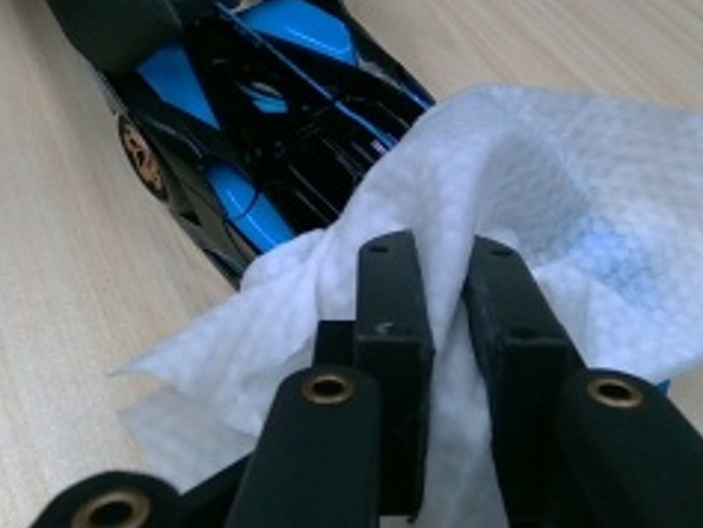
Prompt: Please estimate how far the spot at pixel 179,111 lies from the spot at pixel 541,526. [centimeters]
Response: Looks like 11.2 centimeters.

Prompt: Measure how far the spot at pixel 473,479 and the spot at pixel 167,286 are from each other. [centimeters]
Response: I'd say 9.0 centimeters.

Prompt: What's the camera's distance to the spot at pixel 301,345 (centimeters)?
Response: Looks like 9.5 centimeters.

